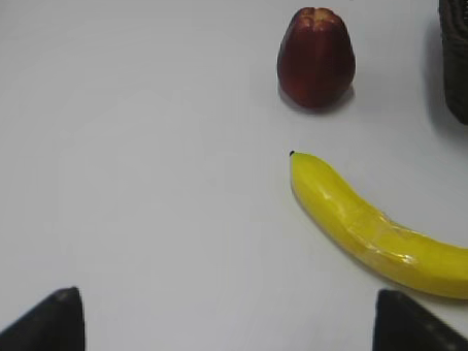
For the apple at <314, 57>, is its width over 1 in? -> yes
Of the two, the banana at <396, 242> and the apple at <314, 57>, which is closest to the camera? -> the banana
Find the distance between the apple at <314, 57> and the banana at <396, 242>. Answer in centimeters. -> 18.8 cm
